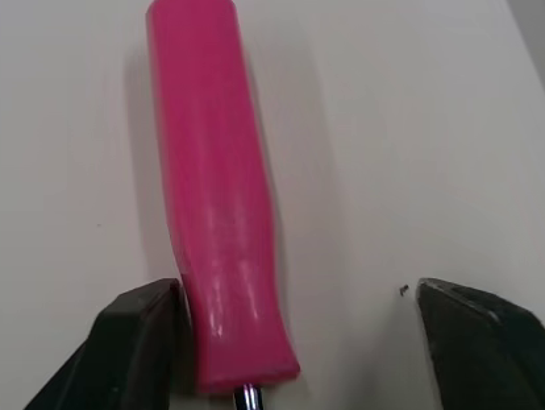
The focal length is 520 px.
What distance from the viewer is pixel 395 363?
97mm

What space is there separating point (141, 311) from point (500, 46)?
0.108 meters

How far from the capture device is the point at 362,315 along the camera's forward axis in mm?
101

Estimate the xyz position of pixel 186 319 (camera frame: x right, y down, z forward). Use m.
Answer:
(-0.018, 0.024, 0.105)

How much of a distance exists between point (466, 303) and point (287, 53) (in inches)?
2.91

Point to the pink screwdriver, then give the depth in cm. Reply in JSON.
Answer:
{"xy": [215, 218], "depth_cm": 9.3}

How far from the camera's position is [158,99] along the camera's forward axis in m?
0.106

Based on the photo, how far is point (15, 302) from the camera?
0.319 ft

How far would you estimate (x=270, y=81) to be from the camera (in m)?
0.126

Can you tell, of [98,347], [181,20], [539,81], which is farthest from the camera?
[539,81]

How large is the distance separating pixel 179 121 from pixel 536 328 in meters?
0.070

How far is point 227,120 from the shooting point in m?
0.100

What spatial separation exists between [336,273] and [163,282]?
34 millimetres

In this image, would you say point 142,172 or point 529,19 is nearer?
point 142,172

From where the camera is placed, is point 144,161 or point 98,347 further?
point 144,161

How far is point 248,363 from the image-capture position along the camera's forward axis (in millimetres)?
85

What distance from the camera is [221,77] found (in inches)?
4.08

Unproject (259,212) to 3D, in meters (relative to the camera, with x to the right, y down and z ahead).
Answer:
(-0.002, 0.002, 0.096)
